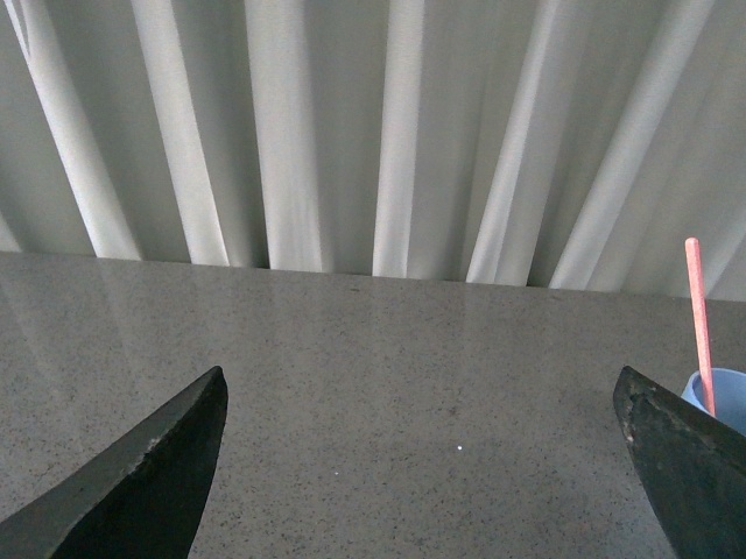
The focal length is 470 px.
<question>How much left-right adjustment before the fingers are lined up with the blue cup? I need it in cm. Answer in JSON. Positive means right.</question>
<answer>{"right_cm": 28.0}</answer>
<question>distance from camera to the blue cup? I need it in cm. Answer in JSON.</question>
<answer>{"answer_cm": 37.2}</answer>
